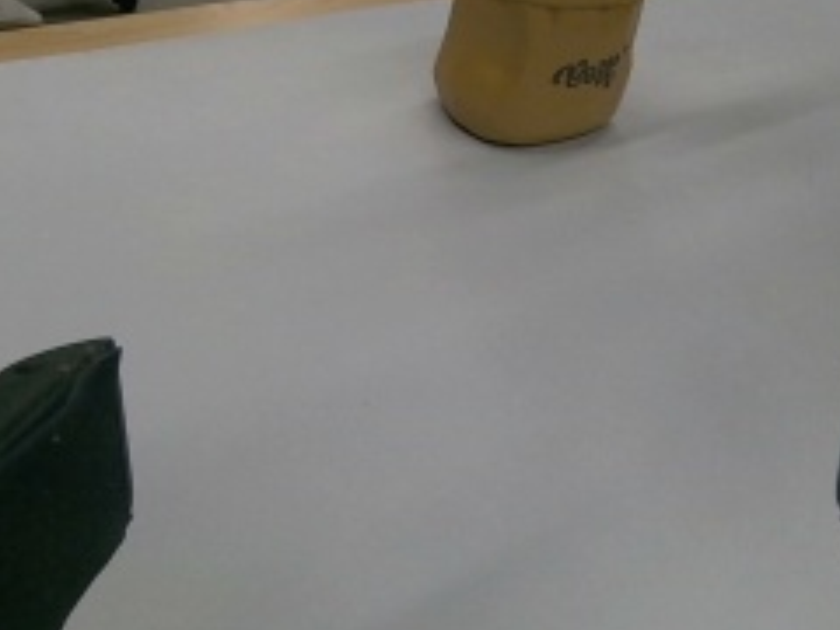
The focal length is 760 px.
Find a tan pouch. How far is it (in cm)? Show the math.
Position in the image: (540, 33)
Edges: (452, 7), (633, 47)
Size in the image = √((633 - 452)² + (47 - 7)²) = 185 px
True size ≈ 7.7 cm
Depth = focal length × true size / size in the image = 760 × 7.7 / 185 = 31.6 cm
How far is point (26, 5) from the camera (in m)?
1.765
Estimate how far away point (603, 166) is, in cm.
32.0
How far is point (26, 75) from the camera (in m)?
0.347
